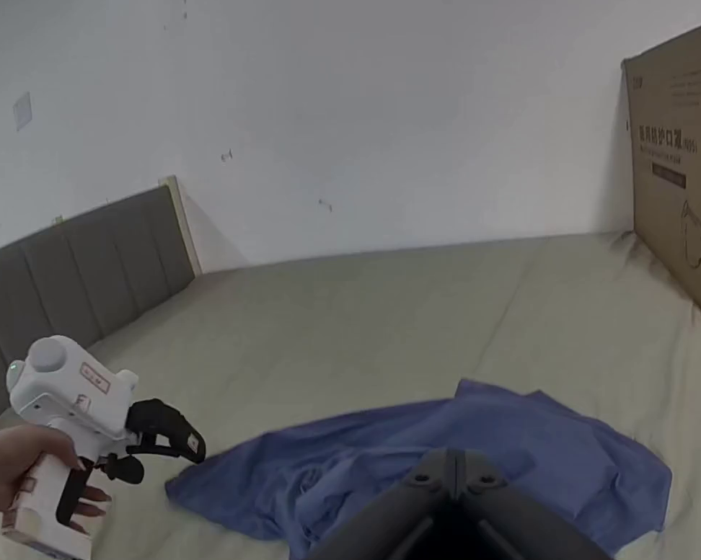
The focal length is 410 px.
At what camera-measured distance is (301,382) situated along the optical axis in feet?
2.100

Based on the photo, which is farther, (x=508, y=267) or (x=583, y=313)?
(x=508, y=267)

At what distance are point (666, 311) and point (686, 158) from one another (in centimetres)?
29.7

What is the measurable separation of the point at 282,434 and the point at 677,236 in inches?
31.85

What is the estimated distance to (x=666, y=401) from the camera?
1.230ft

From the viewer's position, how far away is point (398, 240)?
4.119 feet

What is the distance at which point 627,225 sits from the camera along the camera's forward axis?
0.989m

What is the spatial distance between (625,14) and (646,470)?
1.128m

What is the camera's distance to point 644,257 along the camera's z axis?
0.776m

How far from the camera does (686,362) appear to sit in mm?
424

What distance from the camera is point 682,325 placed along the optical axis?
50.2 cm

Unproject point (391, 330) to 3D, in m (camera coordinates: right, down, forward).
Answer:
(0.072, 0.091, 0.738)

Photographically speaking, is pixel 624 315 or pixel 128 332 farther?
pixel 128 332

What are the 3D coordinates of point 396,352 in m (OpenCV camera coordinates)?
(0.072, 0.118, 0.659)

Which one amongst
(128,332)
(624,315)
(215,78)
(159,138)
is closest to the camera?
(624,315)

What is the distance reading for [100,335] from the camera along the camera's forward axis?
1098 millimetres

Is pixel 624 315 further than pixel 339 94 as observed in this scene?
No

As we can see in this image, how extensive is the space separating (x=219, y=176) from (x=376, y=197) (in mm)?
576

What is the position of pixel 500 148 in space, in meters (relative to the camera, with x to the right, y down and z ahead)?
(0.406, -0.373, 1.049)

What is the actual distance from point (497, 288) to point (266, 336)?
0.489m

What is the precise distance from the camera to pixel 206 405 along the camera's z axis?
63.8 centimetres

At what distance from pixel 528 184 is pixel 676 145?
479 mm

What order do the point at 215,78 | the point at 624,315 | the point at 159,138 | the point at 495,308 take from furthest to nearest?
the point at 159,138 → the point at 215,78 → the point at 495,308 → the point at 624,315
